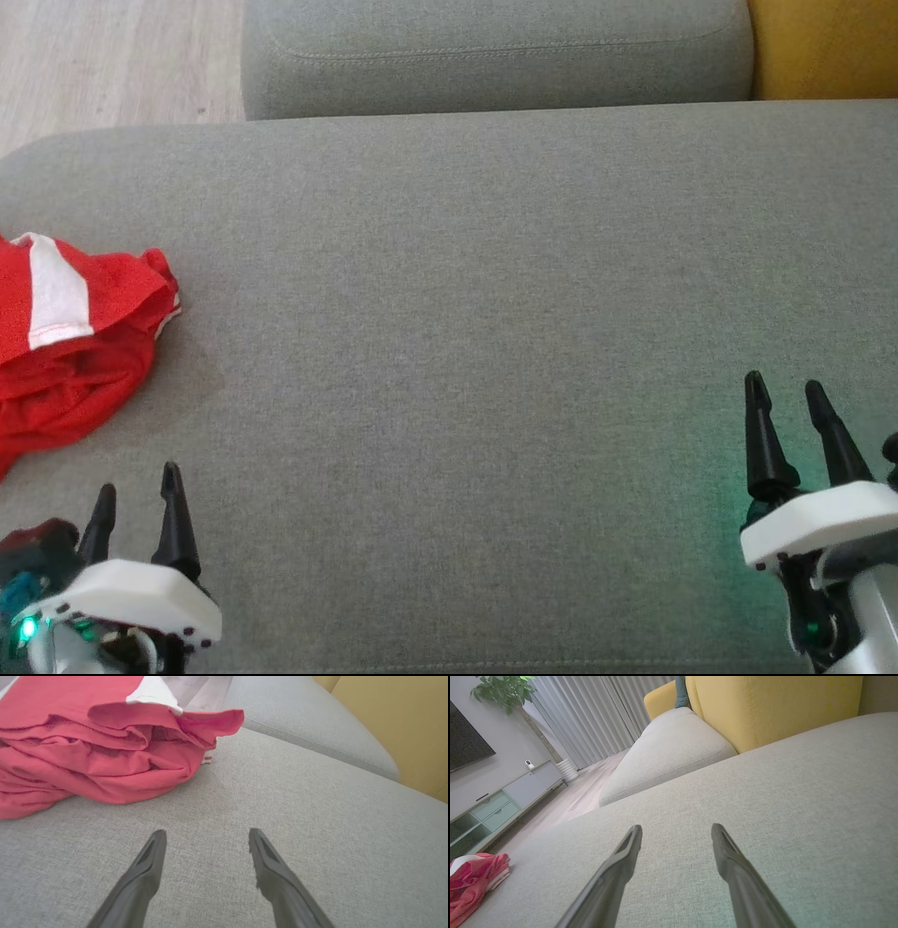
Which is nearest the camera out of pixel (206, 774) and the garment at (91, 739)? Looks like the garment at (91, 739).
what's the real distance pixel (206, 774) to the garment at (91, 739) ~122 mm
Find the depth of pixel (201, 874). Roughly 158 mm.
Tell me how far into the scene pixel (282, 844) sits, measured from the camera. It's 201 mm away.
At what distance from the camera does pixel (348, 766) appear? 414 mm or so.
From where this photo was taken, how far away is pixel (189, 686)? The depth is 1767 mm.
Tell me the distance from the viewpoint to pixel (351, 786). 334 mm, roughly.
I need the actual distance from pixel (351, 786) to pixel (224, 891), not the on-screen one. About 279 mm.
